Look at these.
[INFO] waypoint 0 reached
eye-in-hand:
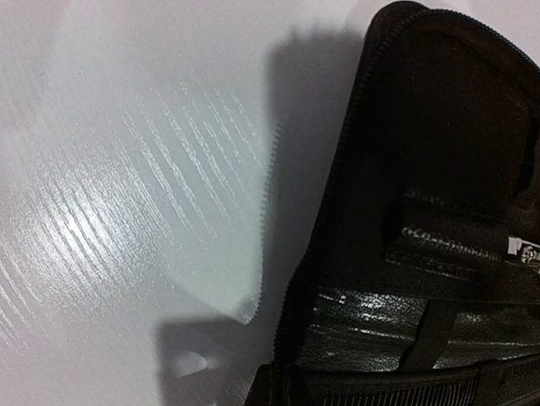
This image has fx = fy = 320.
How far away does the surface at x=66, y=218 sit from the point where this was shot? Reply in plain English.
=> The camera is 7.7cm from the surface at x=66, y=218.
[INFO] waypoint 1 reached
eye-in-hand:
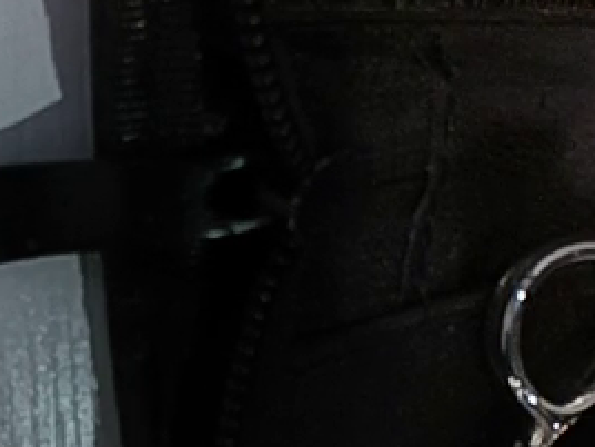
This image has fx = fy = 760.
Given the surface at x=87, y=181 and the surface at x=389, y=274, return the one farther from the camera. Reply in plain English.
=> The surface at x=389, y=274, by depth.
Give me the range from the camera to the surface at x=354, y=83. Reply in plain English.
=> Close to 7.1cm.
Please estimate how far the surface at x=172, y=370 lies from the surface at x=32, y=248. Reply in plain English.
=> I get 1.9cm.
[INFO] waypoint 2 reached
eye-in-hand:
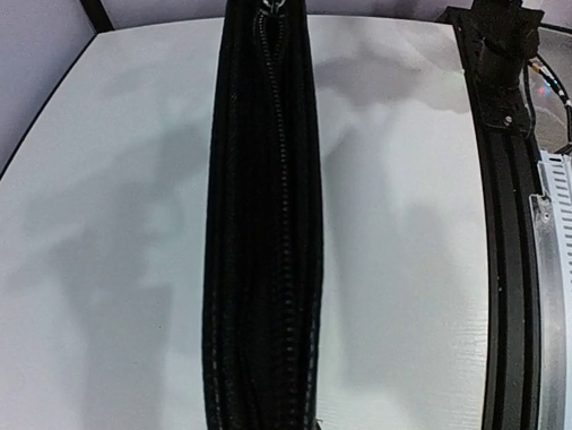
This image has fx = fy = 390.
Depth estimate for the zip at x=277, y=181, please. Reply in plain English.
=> 8.8cm.
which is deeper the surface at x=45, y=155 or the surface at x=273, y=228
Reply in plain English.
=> The surface at x=45, y=155 is farther.
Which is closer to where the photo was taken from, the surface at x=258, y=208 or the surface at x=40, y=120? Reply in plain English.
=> The surface at x=258, y=208.
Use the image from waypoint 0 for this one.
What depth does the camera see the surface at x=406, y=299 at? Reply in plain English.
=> The camera is 9.6cm from the surface at x=406, y=299.
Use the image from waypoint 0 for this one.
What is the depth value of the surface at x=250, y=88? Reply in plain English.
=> Around 8.4cm.
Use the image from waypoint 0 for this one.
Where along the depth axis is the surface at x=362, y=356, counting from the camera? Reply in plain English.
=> Roughly 9.6cm.
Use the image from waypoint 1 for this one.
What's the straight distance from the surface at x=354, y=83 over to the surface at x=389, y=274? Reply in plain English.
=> ~2.1cm
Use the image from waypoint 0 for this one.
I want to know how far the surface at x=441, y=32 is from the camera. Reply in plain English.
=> 9.1cm, roughly.
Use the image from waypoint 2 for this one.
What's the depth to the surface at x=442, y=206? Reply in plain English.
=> The surface at x=442, y=206 sits about 40.2cm away.
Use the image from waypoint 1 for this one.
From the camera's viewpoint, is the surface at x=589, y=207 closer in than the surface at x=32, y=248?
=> No.
